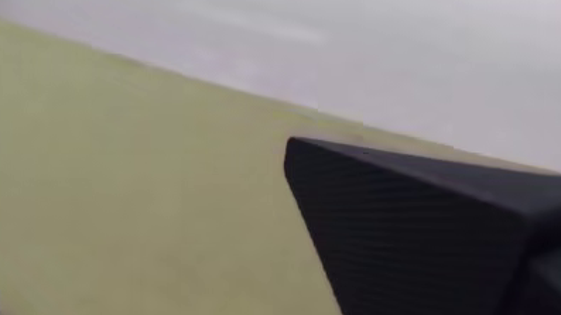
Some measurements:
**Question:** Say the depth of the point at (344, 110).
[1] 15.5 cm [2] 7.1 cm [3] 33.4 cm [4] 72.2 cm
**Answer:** [4]

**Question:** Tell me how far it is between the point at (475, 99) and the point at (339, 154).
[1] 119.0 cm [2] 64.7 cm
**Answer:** [2]

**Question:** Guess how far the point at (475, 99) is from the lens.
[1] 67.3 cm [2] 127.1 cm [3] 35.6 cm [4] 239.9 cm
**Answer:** [1]

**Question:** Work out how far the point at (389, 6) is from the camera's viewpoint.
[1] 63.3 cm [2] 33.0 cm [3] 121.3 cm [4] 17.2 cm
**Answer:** [1]

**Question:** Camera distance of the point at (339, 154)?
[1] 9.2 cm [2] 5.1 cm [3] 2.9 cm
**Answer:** [1]

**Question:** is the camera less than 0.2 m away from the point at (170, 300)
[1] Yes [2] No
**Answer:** [2]

